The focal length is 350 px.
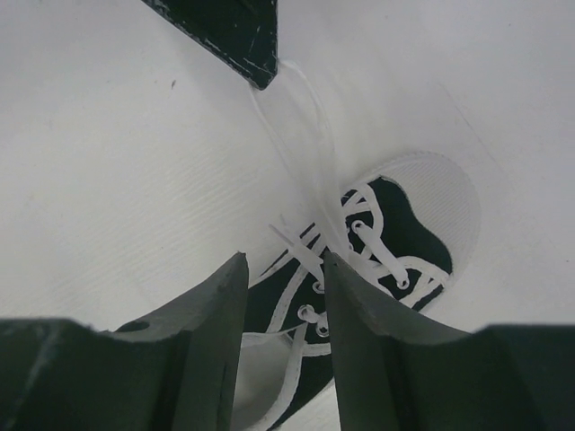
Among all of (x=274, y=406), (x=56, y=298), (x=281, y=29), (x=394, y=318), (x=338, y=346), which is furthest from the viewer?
(x=281, y=29)

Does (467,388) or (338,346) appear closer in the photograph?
(467,388)

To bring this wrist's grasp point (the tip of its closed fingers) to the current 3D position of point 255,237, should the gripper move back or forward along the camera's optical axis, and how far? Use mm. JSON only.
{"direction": "forward", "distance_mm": 102}

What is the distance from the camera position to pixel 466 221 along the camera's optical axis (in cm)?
21.4

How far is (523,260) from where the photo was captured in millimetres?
249

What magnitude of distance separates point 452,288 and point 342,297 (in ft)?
0.598

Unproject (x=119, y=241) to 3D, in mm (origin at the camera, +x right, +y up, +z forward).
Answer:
(-122, -15, 252)

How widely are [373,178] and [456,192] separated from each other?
0.169ft

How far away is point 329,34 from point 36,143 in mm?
237

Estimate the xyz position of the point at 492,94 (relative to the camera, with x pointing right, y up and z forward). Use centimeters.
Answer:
(15.4, 9.5, 26.2)

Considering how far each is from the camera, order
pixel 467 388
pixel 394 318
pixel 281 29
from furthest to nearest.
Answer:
pixel 281 29
pixel 394 318
pixel 467 388

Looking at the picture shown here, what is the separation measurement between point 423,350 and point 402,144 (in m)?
0.238

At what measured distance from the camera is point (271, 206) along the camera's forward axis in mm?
254

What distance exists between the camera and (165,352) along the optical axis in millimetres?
52

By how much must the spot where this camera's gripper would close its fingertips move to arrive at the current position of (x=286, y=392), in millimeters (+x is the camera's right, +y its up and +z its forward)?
(0, -68, 24)

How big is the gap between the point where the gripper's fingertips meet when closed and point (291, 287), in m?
0.035

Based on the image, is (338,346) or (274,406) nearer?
(338,346)

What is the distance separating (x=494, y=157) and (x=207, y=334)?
0.259 metres

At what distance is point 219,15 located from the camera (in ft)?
0.448

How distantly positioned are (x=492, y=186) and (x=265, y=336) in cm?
19.9

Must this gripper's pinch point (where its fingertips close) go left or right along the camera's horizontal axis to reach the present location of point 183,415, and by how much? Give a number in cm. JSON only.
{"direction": "left", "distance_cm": 1.9}

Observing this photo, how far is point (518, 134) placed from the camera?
0.259m

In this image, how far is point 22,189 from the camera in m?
0.257

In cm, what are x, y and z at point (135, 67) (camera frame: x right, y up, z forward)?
(-11.8, 11.7, 26.7)

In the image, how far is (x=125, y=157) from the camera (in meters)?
0.259

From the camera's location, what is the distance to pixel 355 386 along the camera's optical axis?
0.081m

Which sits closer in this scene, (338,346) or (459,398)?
(459,398)
